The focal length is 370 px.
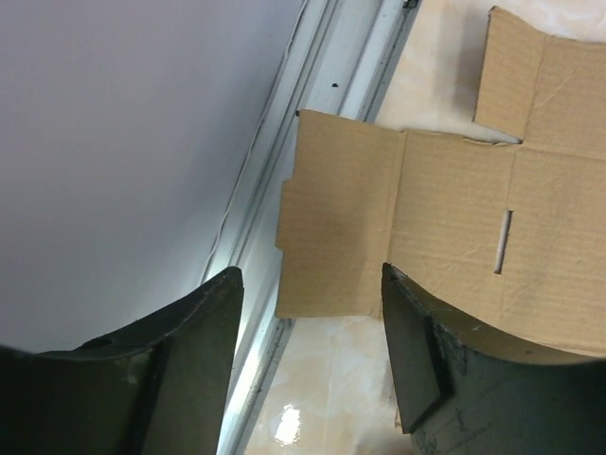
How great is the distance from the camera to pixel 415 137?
16.7cm

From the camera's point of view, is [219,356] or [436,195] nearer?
[219,356]

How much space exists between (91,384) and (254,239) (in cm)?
16.3

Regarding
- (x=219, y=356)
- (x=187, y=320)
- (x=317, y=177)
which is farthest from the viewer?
(x=317, y=177)

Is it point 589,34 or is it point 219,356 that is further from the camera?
point 589,34

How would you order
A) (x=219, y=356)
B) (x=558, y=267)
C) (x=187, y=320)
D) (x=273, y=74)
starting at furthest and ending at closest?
1. (x=273, y=74)
2. (x=558, y=267)
3. (x=219, y=356)
4. (x=187, y=320)

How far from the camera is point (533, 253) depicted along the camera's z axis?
6.74 inches

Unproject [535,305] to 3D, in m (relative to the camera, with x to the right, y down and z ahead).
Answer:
(0.108, 0.037, 0.173)

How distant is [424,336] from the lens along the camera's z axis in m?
0.09

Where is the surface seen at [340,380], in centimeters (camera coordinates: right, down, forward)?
(1.6, 7.3, 17.7)

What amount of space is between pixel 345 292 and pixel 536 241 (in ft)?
0.30

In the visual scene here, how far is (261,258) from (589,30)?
0.19m

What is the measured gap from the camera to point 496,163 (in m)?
0.17

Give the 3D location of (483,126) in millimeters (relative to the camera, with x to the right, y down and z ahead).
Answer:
(80, -46, 167)

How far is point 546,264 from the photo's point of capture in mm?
172

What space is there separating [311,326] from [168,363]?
4.19 inches

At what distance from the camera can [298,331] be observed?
0.17m

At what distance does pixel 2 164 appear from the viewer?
0.555 feet

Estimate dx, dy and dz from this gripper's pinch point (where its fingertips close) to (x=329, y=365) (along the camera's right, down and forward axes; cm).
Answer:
(1.0, 4.6, 2.7)

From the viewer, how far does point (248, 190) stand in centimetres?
21.2

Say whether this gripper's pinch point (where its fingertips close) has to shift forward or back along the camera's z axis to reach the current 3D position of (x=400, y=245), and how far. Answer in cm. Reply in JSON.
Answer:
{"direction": "forward", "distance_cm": 2.2}

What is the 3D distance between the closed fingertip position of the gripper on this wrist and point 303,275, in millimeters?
6

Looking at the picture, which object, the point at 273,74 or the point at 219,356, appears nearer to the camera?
the point at 219,356

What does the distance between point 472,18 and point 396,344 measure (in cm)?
14.4

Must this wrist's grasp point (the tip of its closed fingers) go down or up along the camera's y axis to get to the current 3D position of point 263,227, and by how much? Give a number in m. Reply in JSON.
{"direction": "up", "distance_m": 0.020}

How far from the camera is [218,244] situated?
20.9cm

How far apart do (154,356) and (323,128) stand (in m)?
0.11
